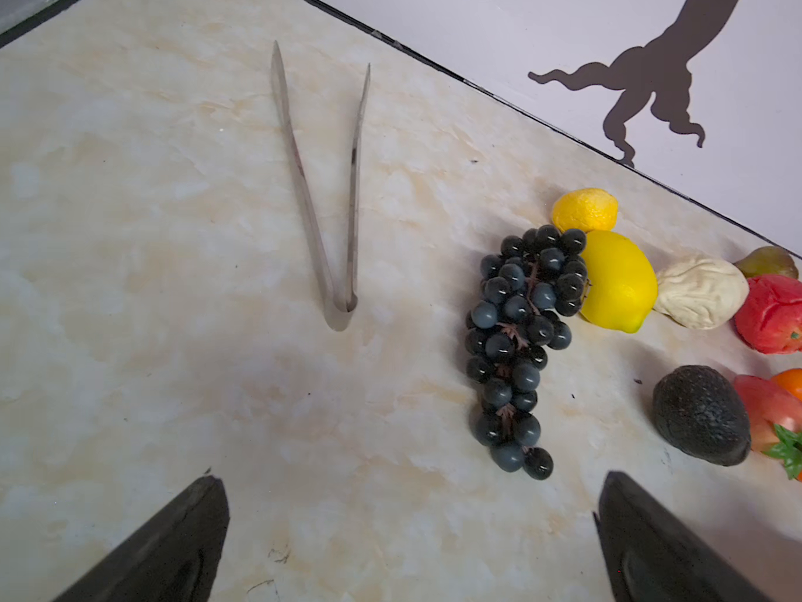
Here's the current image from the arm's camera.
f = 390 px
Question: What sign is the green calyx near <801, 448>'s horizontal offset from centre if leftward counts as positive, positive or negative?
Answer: negative

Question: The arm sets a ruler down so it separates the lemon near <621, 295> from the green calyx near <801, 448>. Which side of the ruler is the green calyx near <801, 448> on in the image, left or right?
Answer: right

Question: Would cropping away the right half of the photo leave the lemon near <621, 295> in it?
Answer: no

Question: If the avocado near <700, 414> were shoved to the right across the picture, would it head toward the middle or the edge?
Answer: the edge

